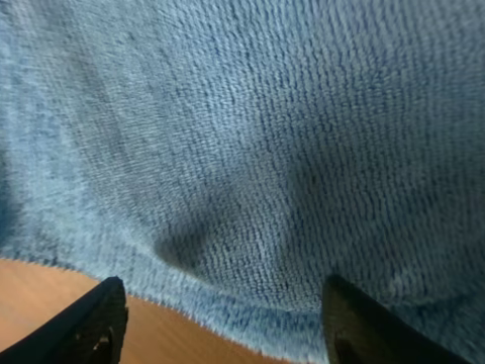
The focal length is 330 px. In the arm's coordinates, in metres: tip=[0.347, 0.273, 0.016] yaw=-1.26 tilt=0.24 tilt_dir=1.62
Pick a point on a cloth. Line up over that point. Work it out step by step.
Cloth: pixel (234, 150)
Where the gripper would land: (233, 259)
Error right in the image: about -0.001 m
Error up in the image: about 0.039 m
Image right, in the arm's axes = (cos(yaw), sin(yaw)) = (cos(-1.26), sin(-1.26)) = (0.306, -0.952)
Image up, in the arm's axes = (-sin(yaw), cos(yaw)) = (0.952, 0.306)
Move = error right * image right + error up * image up = -0.001 * (0.306, -0.952) + 0.039 * (0.952, 0.306) = (0.037, 0.013) m
Target = tip + move = (0.347, 0.273) + (0.037, 0.013) = (0.384, 0.286) m
Distance to move = sqrt(0.037^2 + 0.013^2) = 0.039 m
Lined up before moving (within 0.02 m)? 0.039 >= 0.02, so no
